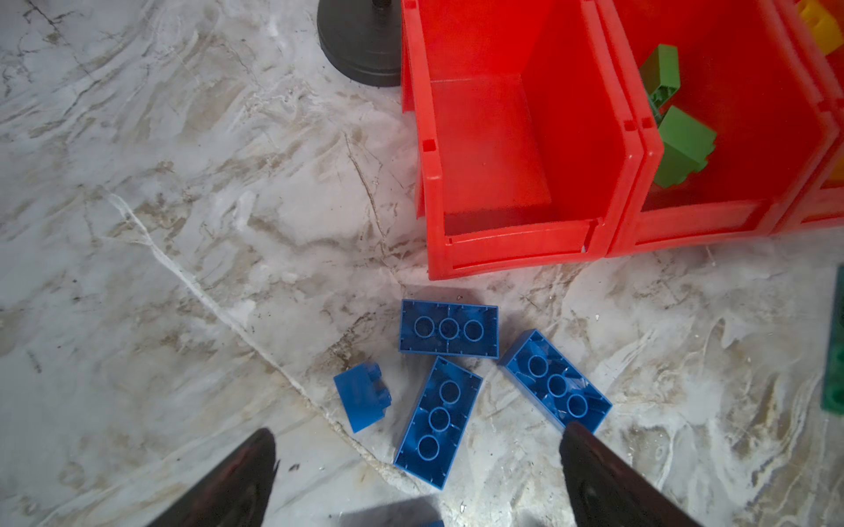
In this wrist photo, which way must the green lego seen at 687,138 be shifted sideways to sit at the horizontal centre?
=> left
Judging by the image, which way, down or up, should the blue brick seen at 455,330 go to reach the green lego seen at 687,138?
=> up
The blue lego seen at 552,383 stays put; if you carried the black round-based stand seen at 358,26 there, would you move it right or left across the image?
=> right
